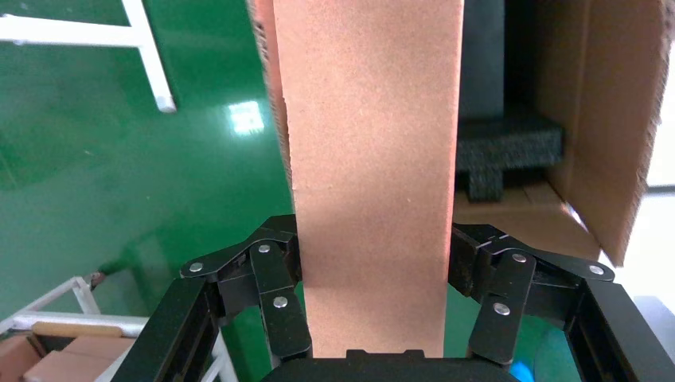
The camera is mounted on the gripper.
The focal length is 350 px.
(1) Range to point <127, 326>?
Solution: 125.8 cm
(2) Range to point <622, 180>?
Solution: 30.9 cm
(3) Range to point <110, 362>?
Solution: 113.8 cm
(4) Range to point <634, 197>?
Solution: 29.7 cm
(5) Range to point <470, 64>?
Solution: 45.9 cm
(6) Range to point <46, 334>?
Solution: 138.1 cm
